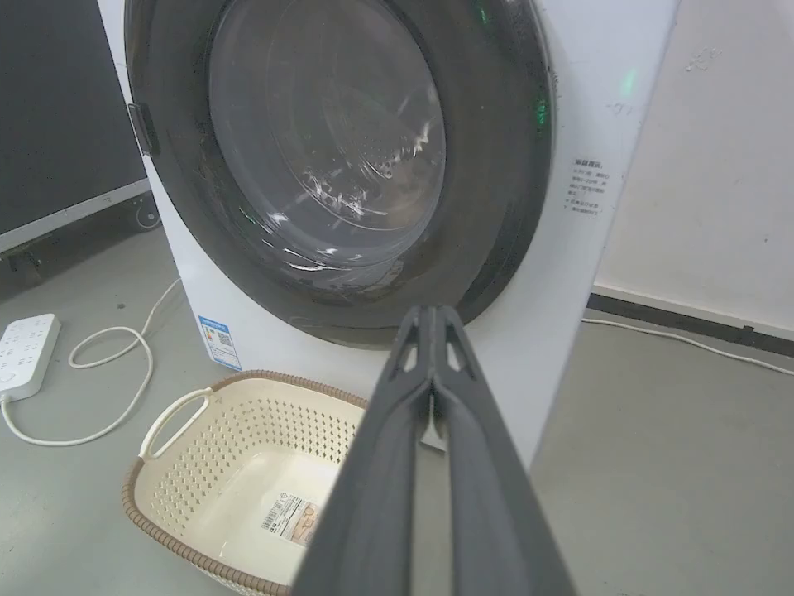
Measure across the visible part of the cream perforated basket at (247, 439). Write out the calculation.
Actual size: about 25.2 cm
Edge pixels: (194, 564), (276, 373)
Apparent size = sqrt((276 - 194)^2 + (564 - 373)^2) = 208 px
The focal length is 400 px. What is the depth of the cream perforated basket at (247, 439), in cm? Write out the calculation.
Distance from the camera = focal length * actual size / apparent size = 400 * 25.2 / 208 = 48.5 cm
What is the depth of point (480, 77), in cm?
30.9
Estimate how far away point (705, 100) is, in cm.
70.9
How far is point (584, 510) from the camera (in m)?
0.600
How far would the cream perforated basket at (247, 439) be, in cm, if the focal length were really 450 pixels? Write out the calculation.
Distance from the camera = focal length * actual size / apparent size = 450 * 25.2 / 208 = 54.5 cm
